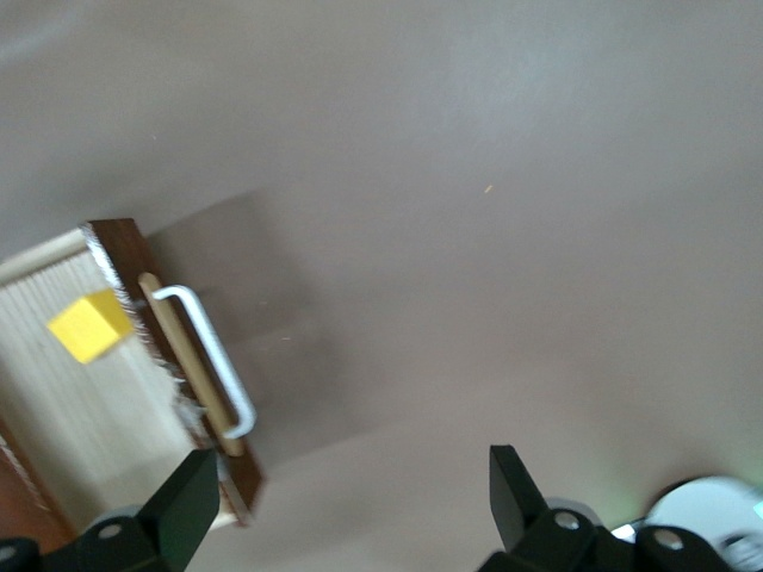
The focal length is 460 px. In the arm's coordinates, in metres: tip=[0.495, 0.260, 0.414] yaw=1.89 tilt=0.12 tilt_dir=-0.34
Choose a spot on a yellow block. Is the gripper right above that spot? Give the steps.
Yellow block: at (93, 322)
Where the gripper would land: (396, 265)
Error right in the image ≈ -0.269 m
Error up in the image ≈ -0.022 m
Image right, in the arm's axes = (cos(yaw), sin(yaw)) = (cos(1.89), sin(1.89)) = (-0.314, 0.949)
Image up, in the arm's axes = (-sin(yaw), cos(yaw)) = (-0.949, -0.314)
Move = error right × image right + error up × image up = -0.269 × (-0.314, 0.949) + (-0.022) × (-0.949, -0.314) = (0.105, -0.248) m
Target = tip + move = (0.495, 0.260) + (0.105, -0.248) = (0.600, 0.012) m
Distance to move = √(0.105² + (-0.248)²) = 0.269 m
Lined up (within 0.02 m)? 0.269 ≥ 0.02, so no
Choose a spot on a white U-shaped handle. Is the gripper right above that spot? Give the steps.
White U-shaped handle: at (208, 336)
Where the gripper would land: (396, 265)
Error right in the image ≈ -0.181 m
Error up in the image ≈ -0.048 m
Image right, in the arm's axes = (cos(yaw), sin(yaw)) = (cos(1.89), sin(1.89)) = (-0.314, 0.949)
Image up, in the arm's axes = (-sin(yaw), cos(yaw)) = (-0.949, -0.314)
Move = error right × image right + error up × image up = -0.181 × (-0.314, 0.949) + (-0.048) × (-0.949, -0.314) = (0.102, -0.157) m
Target = tip + move = (0.495, 0.260) + (0.102, -0.157) = (0.597, 0.103) m
Distance to move = √(0.102² + (-0.157)²) = 0.187 m
Lined up (within 0.02 m)? 0.187 ≥ 0.02, so no
